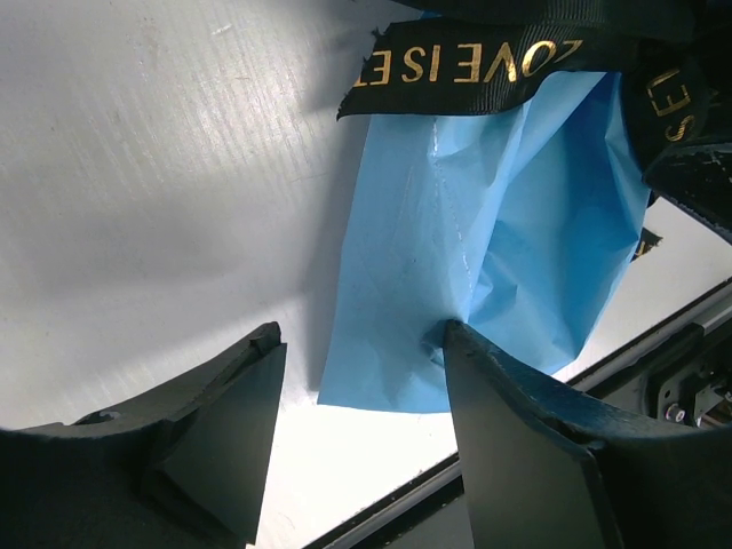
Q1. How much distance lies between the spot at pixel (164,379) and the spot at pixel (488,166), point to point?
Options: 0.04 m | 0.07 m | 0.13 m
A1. 0.13 m

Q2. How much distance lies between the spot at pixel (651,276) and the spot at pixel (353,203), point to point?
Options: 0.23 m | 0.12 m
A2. 0.23 m

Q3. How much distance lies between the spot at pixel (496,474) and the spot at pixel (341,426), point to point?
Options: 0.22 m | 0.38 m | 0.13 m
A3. 0.13 m

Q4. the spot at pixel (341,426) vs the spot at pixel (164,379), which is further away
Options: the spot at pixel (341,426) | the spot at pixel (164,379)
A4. the spot at pixel (341,426)

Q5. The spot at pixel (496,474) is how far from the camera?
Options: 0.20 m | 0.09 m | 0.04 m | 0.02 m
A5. 0.09 m

